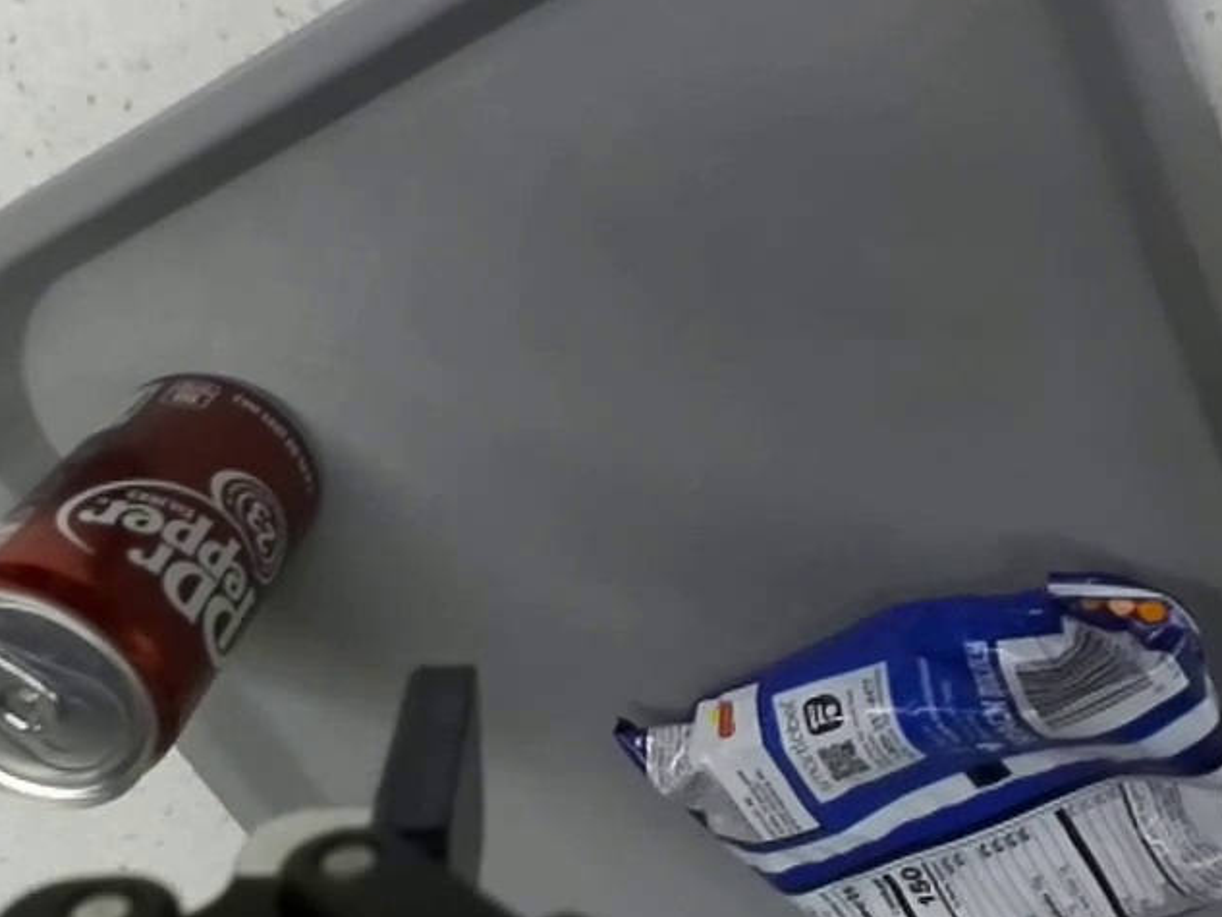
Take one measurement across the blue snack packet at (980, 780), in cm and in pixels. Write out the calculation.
Actual size ~ 11.7 cm
Edges: (752, 864), (1214, 695)
Apparent size = sqrt((1214 - 752)**2 + (864 - 695)**2) = 492 px
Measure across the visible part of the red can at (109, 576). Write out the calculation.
Actual size ~ 5.4 cm
Edges: (30, 497), (211, 678)
Apparent size = sqrt((211 - 30)**2 + (678 - 497)**2) = 256 px
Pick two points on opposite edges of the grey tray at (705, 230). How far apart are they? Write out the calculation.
Actual size ~ 30.3 cm
Edges: (191, 757), (1221, 145)
Apparent size = sqrt((1221 - 191)**2 + (757 - 145)**2) = 1198 px
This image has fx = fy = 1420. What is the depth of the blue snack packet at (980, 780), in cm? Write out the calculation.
Distance = focal length * actual size / apparent size = 1420 * 11.7 / 492 = 33.8 cm
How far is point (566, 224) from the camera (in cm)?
31.7
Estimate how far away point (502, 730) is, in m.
0.392
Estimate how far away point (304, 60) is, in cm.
30.6
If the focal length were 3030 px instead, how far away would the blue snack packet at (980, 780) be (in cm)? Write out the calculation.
Distance = focal length * actual size / apparent size = 3030 * 11.7 / 492 = 72.1 cm
